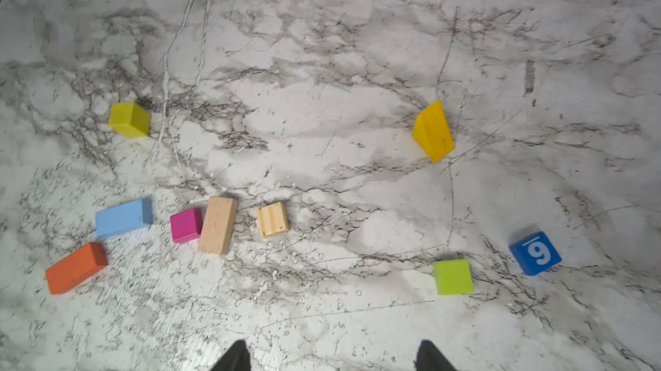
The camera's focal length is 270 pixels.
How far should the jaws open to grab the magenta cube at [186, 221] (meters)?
Roughly 0.034m.
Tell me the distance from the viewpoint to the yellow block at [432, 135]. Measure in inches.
The yellow block at [432, 135] sits about 11.3in away.
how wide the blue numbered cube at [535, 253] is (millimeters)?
It's about 35mm across.
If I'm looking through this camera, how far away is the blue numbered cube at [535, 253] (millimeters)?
Maybe 256mm.
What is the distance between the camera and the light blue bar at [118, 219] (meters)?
Maybe 0.319m.
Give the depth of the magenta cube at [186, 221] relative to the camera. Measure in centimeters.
The camera is 30.8cm from the magenta cube at [186, 221].
